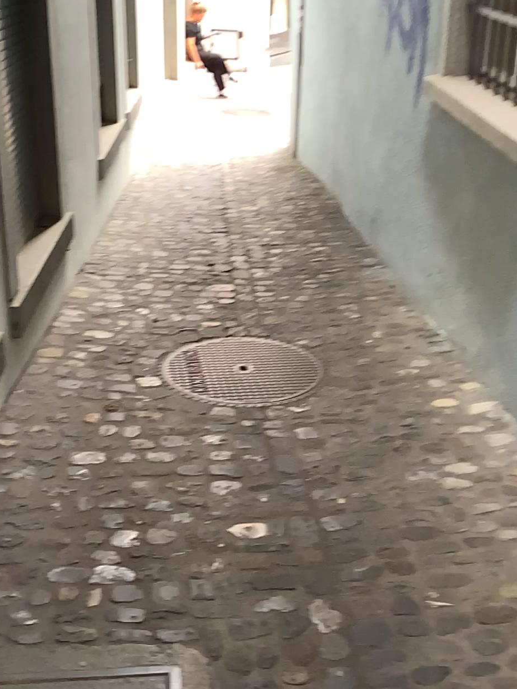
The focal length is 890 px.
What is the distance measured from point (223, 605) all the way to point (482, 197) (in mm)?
2030

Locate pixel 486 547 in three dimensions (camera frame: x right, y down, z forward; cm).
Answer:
(66, 58, 259)

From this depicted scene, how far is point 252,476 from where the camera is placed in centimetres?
298

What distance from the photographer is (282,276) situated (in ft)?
15.9

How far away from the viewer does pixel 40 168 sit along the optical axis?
4126mm

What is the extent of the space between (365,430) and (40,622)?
55.7 inches

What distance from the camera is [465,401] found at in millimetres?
3432

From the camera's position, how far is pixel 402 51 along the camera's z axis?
183 inches

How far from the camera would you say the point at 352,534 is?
2.68 m

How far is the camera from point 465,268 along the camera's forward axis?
12.4 ft

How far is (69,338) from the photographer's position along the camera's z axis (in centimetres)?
394

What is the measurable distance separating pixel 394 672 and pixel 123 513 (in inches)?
38.0

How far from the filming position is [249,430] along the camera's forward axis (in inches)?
129

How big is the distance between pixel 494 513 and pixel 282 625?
812 mm

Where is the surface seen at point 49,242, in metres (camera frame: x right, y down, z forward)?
(-1.00, -0.49, 4.23)

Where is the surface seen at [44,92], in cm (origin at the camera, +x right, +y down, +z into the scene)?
(-100, -117, 408)
